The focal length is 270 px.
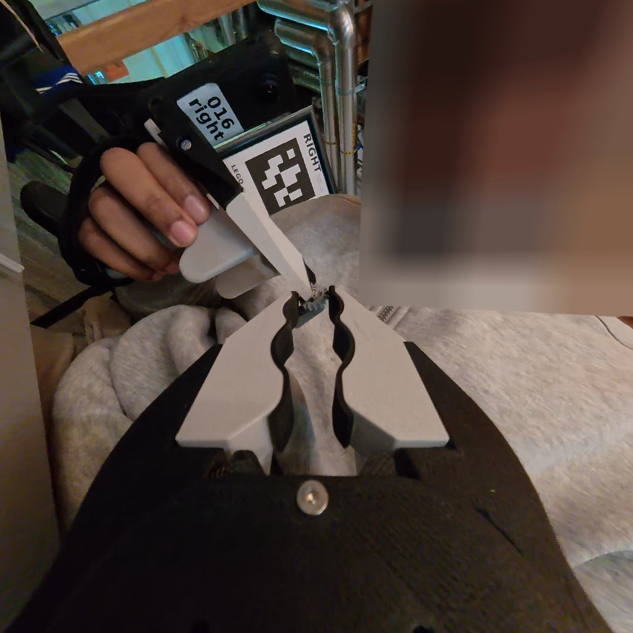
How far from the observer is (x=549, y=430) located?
14.9 centimetres

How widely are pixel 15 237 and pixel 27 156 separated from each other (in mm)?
3319

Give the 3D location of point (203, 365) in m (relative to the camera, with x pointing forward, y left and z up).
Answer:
(0.085, 0.036, -0.016)

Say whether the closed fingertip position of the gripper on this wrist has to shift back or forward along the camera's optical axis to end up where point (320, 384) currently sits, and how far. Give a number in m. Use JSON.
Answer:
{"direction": "forward", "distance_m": 0.021}

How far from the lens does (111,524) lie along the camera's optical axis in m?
0.050

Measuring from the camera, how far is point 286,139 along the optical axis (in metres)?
0.674

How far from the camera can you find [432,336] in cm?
18.8

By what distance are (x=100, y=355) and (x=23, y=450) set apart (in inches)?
3.64

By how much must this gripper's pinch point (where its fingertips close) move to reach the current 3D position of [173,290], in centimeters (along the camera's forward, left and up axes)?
(10.5, 13.9, 1.1)

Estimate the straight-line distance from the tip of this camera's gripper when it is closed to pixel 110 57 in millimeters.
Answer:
2857

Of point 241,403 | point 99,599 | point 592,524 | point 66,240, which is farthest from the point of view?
point 66,240

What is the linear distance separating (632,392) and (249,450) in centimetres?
22.9

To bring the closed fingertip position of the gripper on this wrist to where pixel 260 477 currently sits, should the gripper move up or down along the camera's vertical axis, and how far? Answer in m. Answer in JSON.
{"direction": "down", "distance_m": 0.047}

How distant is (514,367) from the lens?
0.559ft

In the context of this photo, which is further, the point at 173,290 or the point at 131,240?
the point at 173,290

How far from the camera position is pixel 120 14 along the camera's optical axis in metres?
1.769

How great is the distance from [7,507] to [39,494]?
0.40 inches

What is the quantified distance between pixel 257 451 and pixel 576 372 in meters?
0.206

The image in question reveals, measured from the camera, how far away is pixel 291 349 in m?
0.109

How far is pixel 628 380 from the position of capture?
6.51 inches

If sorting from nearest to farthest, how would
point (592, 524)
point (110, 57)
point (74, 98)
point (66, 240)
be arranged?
point (592, 524)
point (66, 240)
point (74, 98)
point (110, 57)

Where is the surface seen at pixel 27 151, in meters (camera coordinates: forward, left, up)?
(2.284, 2.488, 1.419)

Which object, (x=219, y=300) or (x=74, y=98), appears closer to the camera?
(x=219, y=300)

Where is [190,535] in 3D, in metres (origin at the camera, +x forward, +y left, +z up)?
(0.045, 0.021, -0.037)

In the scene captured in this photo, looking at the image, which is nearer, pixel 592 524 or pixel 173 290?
pixel 592 524

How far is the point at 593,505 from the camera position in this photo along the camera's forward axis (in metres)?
0.141

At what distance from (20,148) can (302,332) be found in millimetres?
2432
